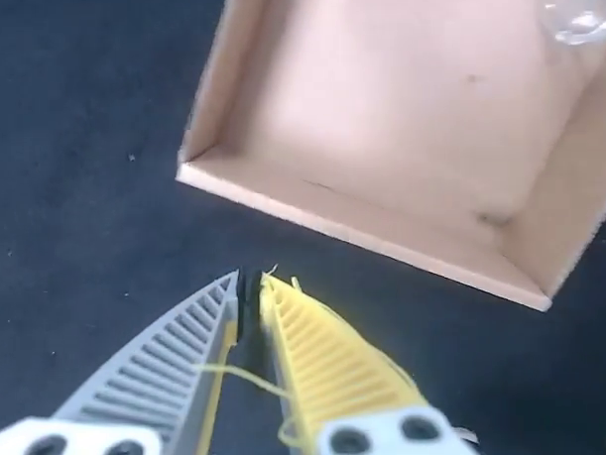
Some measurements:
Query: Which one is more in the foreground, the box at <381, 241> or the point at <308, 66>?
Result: The box at <381, 241> is closer to the camera.
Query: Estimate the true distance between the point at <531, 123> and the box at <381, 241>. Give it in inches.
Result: About 4 inches.
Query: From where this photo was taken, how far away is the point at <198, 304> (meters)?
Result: About 0.11 meters from the camera.
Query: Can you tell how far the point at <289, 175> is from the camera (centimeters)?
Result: That's 22 centimeters.
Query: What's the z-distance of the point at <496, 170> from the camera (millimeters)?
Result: Its depth is about 216 millimeters.
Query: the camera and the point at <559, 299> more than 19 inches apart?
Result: Nope.
